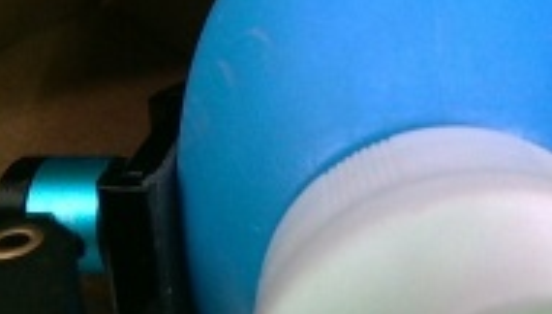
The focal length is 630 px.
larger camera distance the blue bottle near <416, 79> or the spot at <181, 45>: the spot at <181, 45>
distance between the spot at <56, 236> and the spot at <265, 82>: 3.2 cm
